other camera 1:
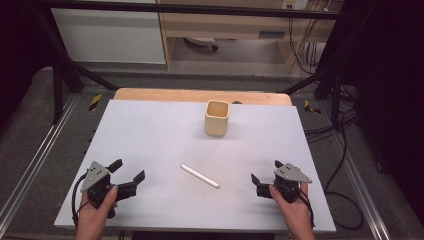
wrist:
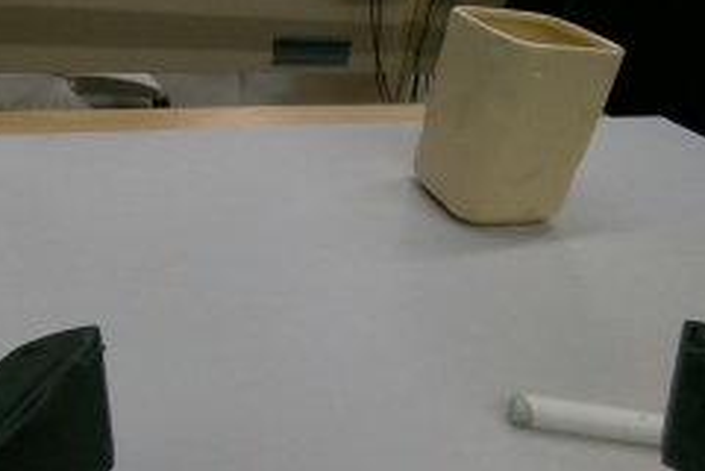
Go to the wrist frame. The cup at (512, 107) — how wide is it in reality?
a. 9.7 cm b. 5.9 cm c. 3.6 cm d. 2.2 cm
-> a
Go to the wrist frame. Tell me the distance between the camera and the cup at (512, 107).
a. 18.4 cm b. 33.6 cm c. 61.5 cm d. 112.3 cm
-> b
